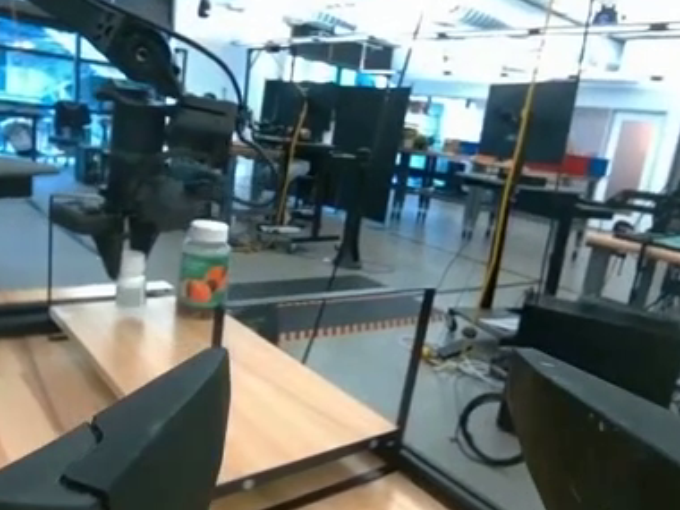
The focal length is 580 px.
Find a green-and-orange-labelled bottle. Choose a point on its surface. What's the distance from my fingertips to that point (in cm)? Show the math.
Where the fingertips would meet: at (377, 369), depth ~ 10.9 cm
Green-and-orange-labelled bottle: at (206, 267), depth ~ 71.1 cm
Ahead = object depth - fingertip depth = 71.1 - 10.9 = 60.2 cm
Right of the fingertips ~ -15.0 cm
Down from the fingertips ~ -2.2 cm
Distance = sqrt(ahead**2 + right**2 + down**2) = sqrt(60.2**2 + (-15.0)**2 + (-2.2)**2) = 62.1 cm
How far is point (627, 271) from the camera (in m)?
2.717
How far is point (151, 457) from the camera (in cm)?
6.9
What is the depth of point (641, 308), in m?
2.484
